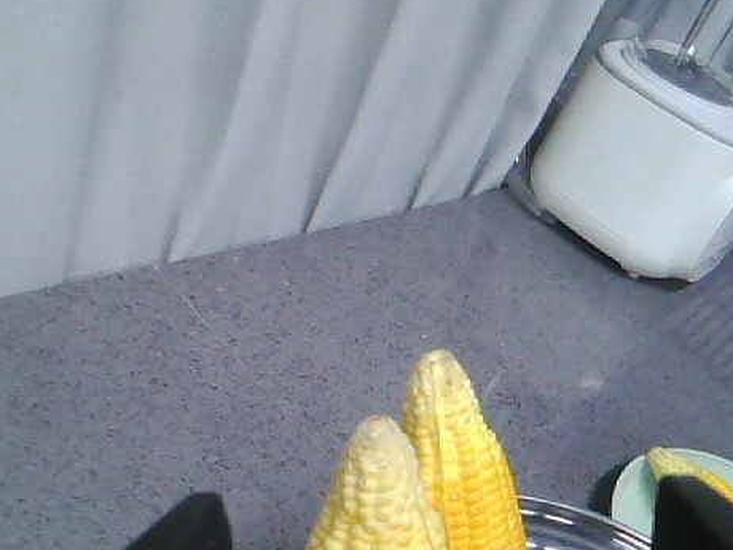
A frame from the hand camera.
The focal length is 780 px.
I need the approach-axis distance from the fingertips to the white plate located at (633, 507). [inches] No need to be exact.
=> Roughly 13 inches
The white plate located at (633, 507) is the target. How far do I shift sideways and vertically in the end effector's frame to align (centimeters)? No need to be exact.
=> 13 centimeters right and 22 centimeters down
